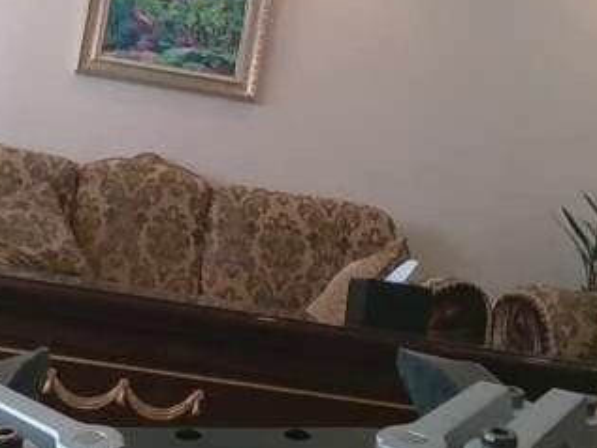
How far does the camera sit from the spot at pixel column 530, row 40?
Approximately 3603 mm.
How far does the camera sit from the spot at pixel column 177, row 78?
Approximately 3238 mm.
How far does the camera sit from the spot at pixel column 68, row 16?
Approximately 3161 mm.
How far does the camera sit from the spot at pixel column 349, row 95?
Approximately 3402 mm.
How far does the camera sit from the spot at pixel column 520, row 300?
Approximately 2270 mm.
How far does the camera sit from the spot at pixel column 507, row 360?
Approximately 1150 mm.
